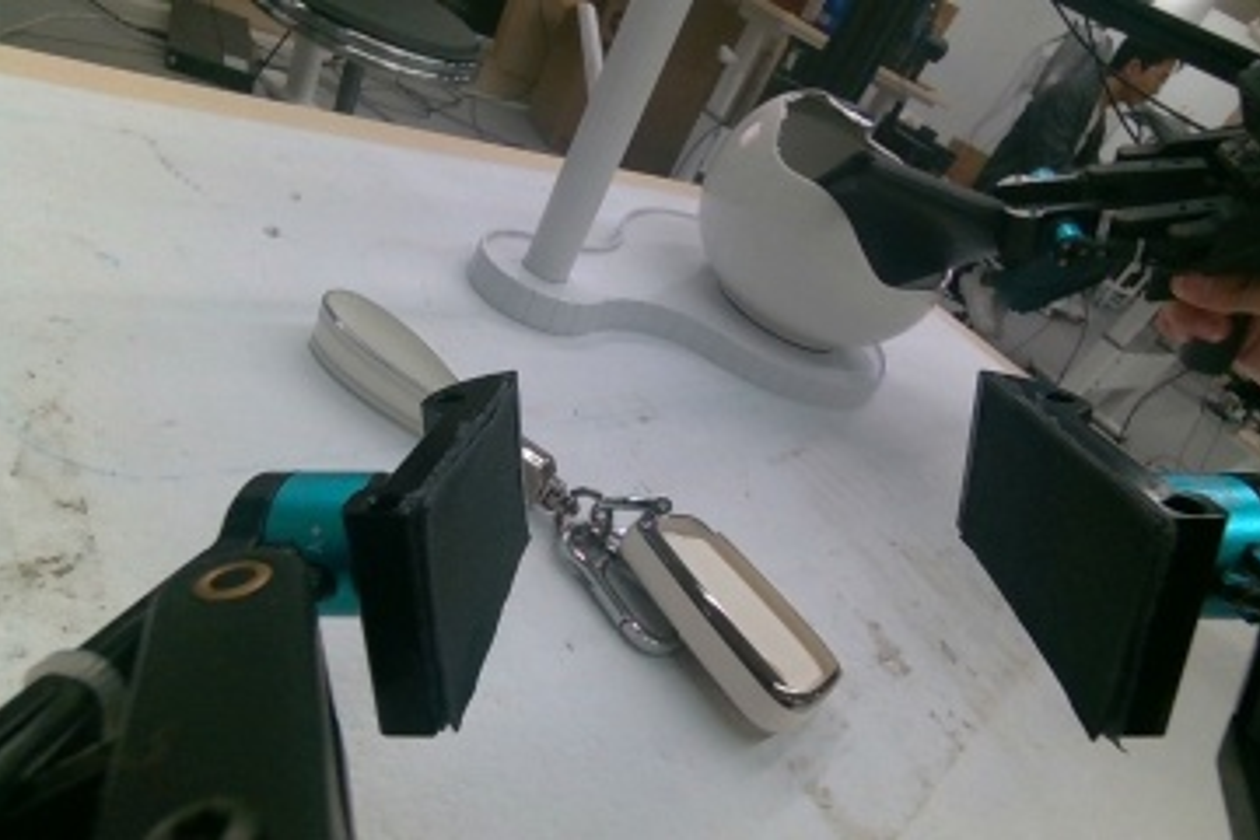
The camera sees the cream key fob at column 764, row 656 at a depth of 193 mm.
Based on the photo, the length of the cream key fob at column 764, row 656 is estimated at 65 mm.
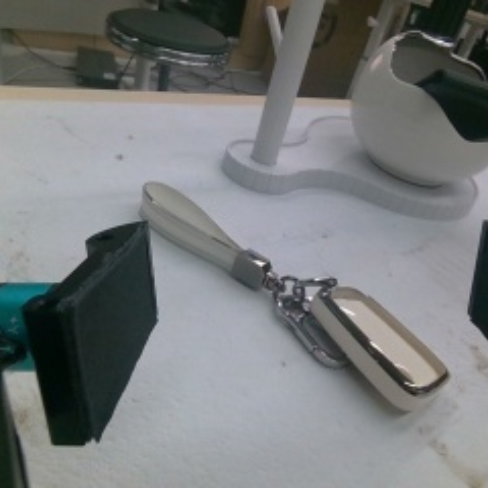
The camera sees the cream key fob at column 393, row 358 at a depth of 191 mm.
